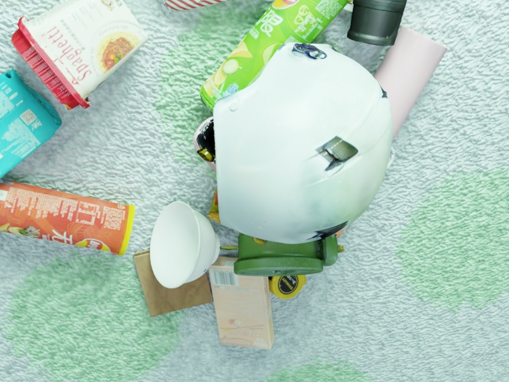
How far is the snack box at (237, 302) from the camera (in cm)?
89.0
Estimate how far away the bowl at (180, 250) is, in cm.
81.3
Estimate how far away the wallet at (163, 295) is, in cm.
87.7
